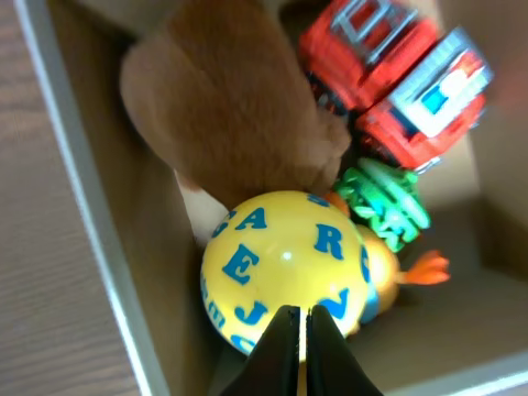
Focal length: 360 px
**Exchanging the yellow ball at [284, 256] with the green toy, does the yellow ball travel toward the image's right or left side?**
right

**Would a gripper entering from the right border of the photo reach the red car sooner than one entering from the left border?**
yes

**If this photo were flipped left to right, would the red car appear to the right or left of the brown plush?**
left

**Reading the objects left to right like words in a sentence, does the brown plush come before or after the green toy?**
before

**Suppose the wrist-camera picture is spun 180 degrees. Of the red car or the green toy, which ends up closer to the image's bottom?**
the red car

